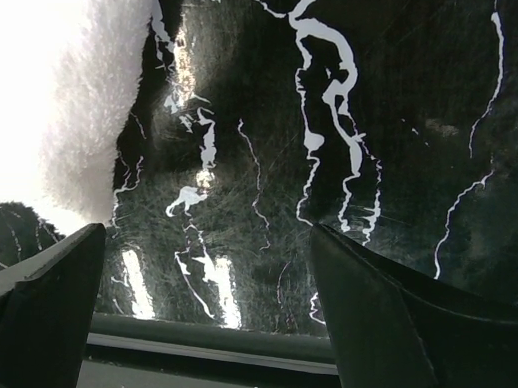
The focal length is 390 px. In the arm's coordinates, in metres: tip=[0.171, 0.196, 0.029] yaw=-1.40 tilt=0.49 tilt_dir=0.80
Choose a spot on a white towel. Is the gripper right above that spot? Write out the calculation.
White towel: at (17, 36)
Going straight down, the gripper lands at: (220, 208)
Error right in the picture ≈ -0.057 m
Error up in the picture ≈ 0.071 m
Picture right, in the arm's axes = (cos(yaw), sin(yaw)) = (cos(-1.40), sin(-1.40)) = (0.170, -0.985)
Picture up, in the arm's axes = (-sin(yaw), cos(yaw)) = (0.985, 0.170)
Move = error right × picture right + error up × picture up = -0.057 × (0.170, -0.985) + 0.071 × (0.985, 0.170) = (0.060, 0.068) m
Target = tip + move = (0.171, 0.196) + (0.060, 0.068) = (0.231, 0.264) m
Distance to move = √(0.060² + 0.068²) = 0.091 m
Lined up (within 0.02 m)? 0.091 ≥ 0.02, so no
